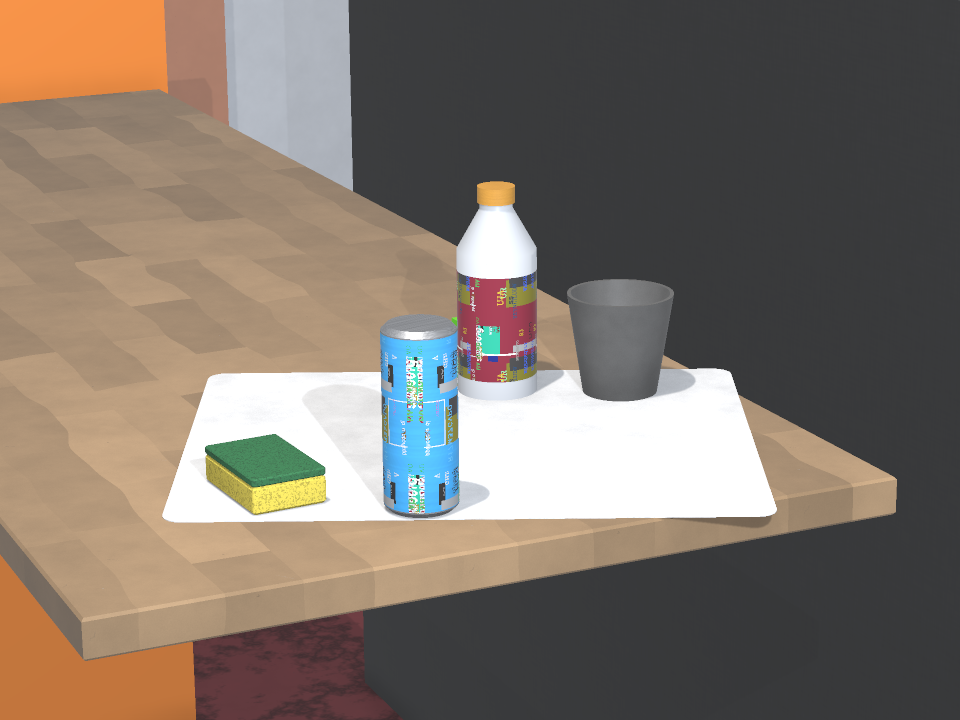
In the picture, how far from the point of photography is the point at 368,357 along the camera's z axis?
212.9cm

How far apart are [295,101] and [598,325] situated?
9.227 ft

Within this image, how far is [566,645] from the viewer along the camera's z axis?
304.6 cm

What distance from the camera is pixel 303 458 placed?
179.5 centimetres

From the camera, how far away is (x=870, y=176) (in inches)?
90.98

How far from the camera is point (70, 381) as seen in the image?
2071mm

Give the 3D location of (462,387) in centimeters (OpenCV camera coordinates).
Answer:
(-1.4, 2.2, 202.3)

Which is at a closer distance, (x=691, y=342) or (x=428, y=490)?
(x=428, y=490)

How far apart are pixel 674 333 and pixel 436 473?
0.99m

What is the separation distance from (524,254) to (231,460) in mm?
324

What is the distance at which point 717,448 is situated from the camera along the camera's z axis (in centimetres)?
189.1

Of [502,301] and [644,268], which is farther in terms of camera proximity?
[644,268]

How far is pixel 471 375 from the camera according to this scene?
6.596 feet

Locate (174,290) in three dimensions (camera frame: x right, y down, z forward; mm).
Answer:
(-283, -64, 2343)

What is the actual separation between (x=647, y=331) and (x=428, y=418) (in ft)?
1.02

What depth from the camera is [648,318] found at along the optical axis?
1.98 m

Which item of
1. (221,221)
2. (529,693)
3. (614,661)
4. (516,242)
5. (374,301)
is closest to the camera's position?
(516,242)
